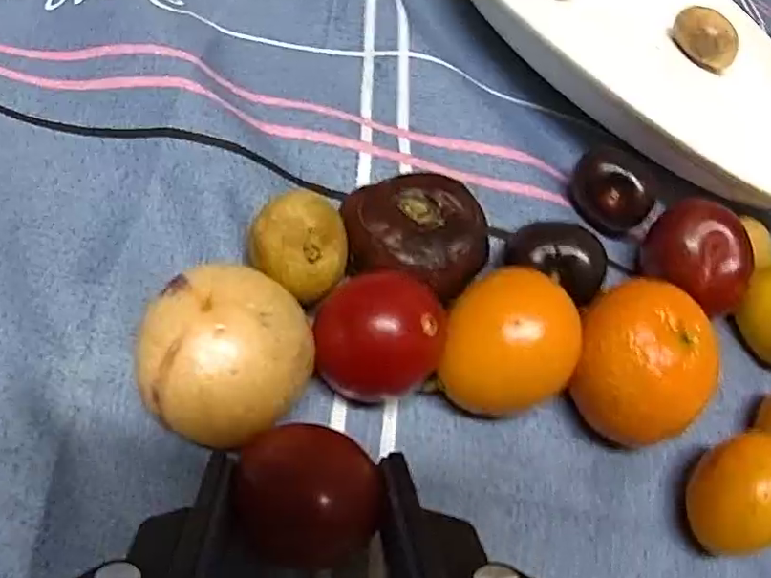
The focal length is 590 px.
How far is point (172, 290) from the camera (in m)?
0.127
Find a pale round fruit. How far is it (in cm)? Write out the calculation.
Position in the image: (226, 344)
Edges: (171, 429), (271, 279)
Apparent size = sqrt((271 - 171)**2 + (429 - 279)**2) = 180 px
Actual size ~ 3.9 cm
Distance from the camera = focal length * actual size / apparent size = 590 * 3.9 / 180 = 12.8 cm
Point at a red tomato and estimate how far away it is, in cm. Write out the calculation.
Position in the image: (380, 331)
Edges: (314, 336), (444, 336)
Apparent size = 444 - 314 = 130 px
Actual size ~ 3.0 cm
Distance from the camera = focal length * actual size / apparent size = 590 * 3.0 / 130 = 13.6 cm
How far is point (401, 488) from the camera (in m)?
0.105
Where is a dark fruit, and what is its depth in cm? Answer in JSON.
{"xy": [306, 495], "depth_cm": 10.5}
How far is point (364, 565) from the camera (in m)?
0.126
